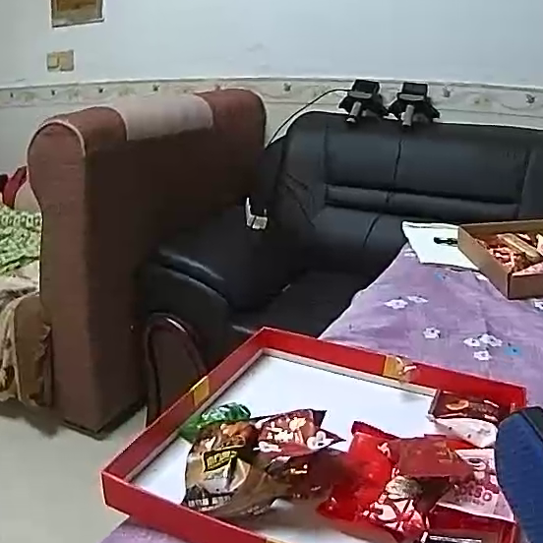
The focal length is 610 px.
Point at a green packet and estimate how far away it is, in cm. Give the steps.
Location: (194, 424)
Endpoints: (179, 433), (246, 406)
Size in the image = √((246 - 179)² + (433 - 406)²) = 72 px
Physical size ≈ 5.6 cm
Depth = focal length · physical size / size in the image = 610 · 5.6 / 72 = 47.4 cm
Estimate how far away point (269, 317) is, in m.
1.586
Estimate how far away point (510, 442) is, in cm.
10.1
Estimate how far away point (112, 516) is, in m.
1.411
